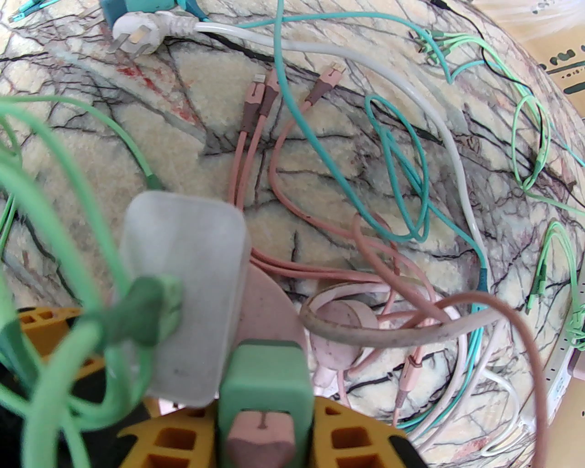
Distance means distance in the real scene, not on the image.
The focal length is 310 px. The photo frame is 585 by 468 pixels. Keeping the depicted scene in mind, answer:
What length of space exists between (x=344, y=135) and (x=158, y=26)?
12.7cm

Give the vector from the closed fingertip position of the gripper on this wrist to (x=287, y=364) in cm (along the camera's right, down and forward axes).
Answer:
(0.4, -1.4, -1.2)

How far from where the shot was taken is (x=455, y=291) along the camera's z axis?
182 mm

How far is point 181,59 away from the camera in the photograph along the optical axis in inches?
6.16

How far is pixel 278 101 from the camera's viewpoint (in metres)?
0.16

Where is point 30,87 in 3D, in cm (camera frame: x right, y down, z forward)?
(-16.1, -10.3, 14.0)

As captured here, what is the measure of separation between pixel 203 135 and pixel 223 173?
0.079 ft

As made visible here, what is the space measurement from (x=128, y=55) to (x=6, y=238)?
14.0 cm

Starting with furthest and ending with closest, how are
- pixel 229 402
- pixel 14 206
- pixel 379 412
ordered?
1. pixel 379 412
2. pixel 14 206
3. pixel 229 402

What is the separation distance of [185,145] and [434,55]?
0.20m

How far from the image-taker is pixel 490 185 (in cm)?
19.0

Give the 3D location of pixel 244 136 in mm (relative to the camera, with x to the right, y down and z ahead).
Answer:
(-11, -54, 159)

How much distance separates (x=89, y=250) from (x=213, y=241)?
0.373 feet

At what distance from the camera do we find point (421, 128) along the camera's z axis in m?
0.18

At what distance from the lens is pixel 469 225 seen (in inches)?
7.12

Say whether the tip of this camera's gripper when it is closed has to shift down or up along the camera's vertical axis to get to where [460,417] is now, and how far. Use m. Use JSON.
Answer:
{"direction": "down", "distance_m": 0.109}

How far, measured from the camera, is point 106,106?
0.15m

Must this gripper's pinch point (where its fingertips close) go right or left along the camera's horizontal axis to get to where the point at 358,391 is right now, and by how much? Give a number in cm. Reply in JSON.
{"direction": "right", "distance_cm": 5.8}

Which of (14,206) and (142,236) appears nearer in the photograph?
(142,236)

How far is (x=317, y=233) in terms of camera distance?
16.7 centimetres

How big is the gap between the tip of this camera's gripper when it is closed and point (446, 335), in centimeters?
6.8

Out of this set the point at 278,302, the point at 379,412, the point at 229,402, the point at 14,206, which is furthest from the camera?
the point at 379,412

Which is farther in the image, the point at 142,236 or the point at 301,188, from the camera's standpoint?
the point at 301,188

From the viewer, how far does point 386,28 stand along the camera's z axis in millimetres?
179

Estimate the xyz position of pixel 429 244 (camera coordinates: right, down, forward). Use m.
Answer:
(0.108, 0.005, 0.178)

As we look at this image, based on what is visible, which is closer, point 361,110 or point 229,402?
point 229,402

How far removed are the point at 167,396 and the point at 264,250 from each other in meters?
0.10
